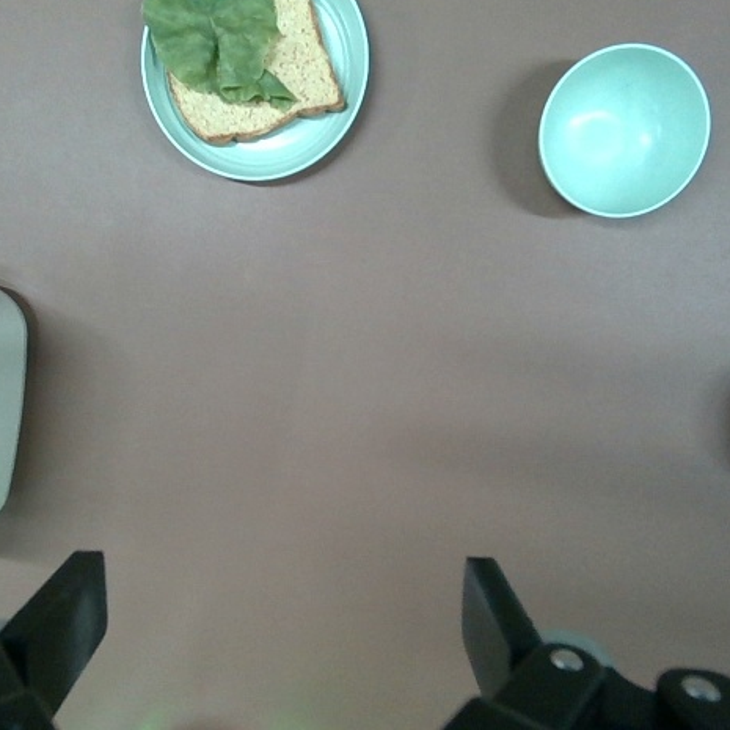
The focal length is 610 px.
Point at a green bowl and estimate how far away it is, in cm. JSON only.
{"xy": [622, 129], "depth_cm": 52.9}
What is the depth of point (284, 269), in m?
0.58
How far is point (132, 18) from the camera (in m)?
0.55
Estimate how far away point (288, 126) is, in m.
0.55
